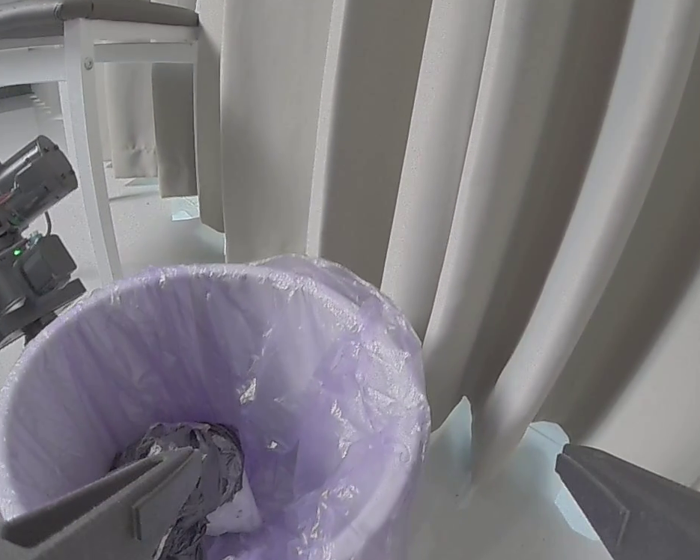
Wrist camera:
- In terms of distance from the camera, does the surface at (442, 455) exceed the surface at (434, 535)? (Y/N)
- Y
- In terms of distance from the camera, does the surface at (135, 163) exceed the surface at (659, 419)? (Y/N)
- Y
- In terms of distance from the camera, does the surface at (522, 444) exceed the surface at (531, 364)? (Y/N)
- Y
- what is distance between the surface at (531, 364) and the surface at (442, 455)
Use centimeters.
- 21.8 centimeters
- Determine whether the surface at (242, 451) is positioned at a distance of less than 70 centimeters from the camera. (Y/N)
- Y
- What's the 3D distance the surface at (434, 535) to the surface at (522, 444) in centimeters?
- 17.4 centimeters
